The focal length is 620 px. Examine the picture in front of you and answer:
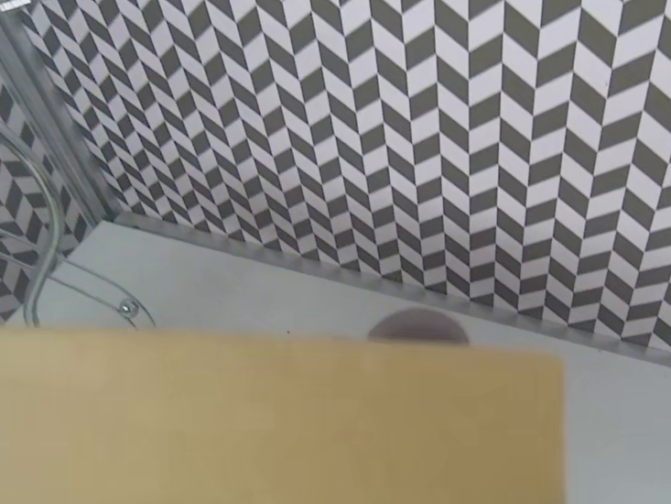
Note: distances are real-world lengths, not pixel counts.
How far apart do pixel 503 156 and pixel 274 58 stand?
0.206 metres

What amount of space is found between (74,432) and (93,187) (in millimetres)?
749

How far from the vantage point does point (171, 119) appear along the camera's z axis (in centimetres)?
65.4

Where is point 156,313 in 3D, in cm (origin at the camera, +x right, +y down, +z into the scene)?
(-18.6, 6.6, 65.4)

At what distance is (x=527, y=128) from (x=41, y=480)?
0.429 metres

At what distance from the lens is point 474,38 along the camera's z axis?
0.437 meters

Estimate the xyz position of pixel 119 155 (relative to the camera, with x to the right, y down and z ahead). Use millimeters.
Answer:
(-245, -98, 737)

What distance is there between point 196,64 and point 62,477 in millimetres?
538

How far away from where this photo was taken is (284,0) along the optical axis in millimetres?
496

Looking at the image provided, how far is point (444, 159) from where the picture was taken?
51.2 centimetres

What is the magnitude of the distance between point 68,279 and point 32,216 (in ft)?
0.292

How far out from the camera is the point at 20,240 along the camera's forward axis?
73.6 centimetres

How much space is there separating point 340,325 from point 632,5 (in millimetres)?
351

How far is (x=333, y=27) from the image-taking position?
1.605 feet

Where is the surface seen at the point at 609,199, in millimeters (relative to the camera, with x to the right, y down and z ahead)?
(208, -34, 458)

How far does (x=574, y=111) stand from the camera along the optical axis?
43.1 centimetres

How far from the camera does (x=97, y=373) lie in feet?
0.290

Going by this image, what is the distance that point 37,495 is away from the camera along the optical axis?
8.9 centimetres
